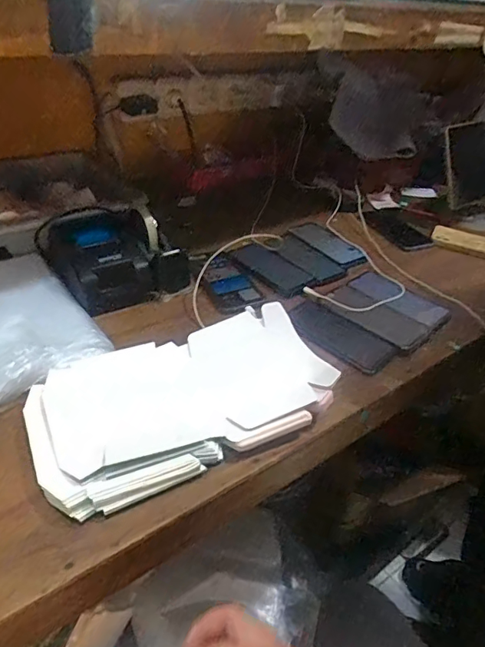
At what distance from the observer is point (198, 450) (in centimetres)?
49.5

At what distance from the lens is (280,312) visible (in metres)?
0.640

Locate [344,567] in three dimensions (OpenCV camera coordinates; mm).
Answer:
(196, 470, 948)

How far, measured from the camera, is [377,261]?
33.55 inches

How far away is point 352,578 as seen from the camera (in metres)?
0.939

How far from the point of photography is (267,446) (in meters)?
0.520

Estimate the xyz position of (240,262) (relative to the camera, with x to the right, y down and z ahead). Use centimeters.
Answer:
(-0.3, -10.1, 81.8)

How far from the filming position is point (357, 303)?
747 millimetres

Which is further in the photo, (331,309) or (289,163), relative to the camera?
(289,163)

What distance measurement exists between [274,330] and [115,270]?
0.250m

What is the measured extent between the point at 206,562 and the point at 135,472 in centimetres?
43.2

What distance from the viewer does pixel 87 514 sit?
0.446m

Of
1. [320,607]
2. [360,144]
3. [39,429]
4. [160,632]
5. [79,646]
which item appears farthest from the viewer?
[360,144]

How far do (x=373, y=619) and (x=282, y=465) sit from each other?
52.2 cm

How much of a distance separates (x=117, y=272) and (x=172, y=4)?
0.341m

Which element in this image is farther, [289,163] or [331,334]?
[289,163]

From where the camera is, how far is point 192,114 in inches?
32.83

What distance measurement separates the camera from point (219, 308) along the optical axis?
73.7 cm

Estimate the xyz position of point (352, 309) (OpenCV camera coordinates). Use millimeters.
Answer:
(164, -21, 732)

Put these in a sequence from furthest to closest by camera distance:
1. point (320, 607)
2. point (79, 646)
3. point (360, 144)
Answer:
1. point (360, 144)
2. point (320, 607)
3. point (79, 646)

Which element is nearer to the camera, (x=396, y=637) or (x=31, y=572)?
(x=31, y=572)

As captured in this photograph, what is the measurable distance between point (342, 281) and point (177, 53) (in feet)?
1.334

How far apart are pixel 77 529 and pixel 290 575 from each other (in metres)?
0.552
